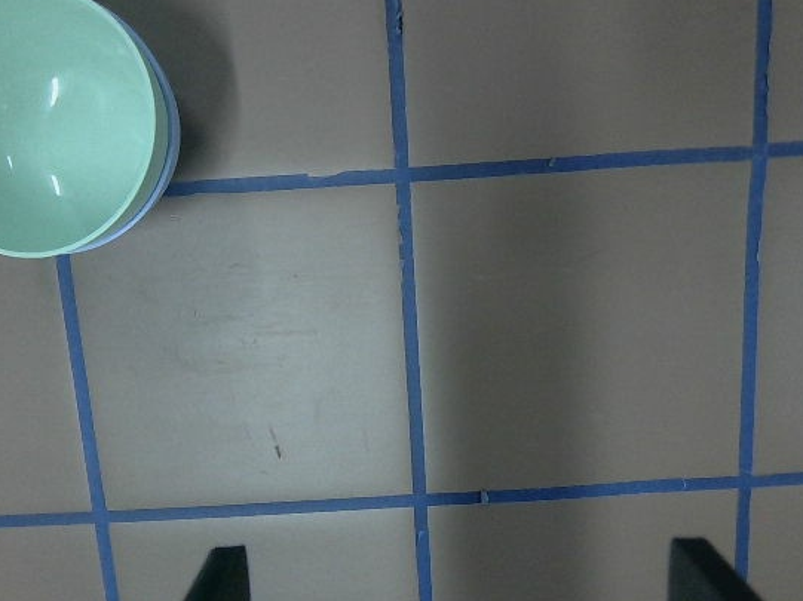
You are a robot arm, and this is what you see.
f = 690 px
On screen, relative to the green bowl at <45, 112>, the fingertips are lower.
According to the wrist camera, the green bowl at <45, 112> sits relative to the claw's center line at 15 cm up.
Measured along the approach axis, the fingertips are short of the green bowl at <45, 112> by 30 cm.
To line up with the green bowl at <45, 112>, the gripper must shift left.
